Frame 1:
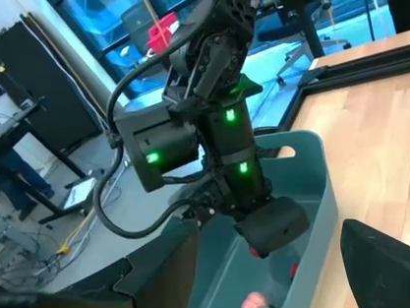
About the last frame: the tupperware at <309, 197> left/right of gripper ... Right.
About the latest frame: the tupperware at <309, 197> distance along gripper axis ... 0.353 meters.
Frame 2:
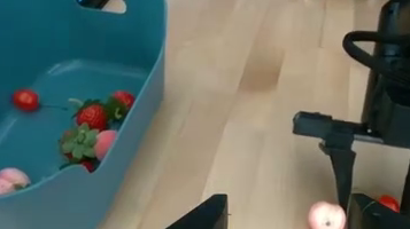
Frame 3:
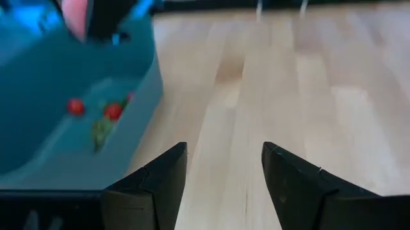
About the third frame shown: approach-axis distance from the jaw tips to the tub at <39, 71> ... 0.221 meters.
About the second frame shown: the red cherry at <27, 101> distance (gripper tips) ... 0.408 meters.
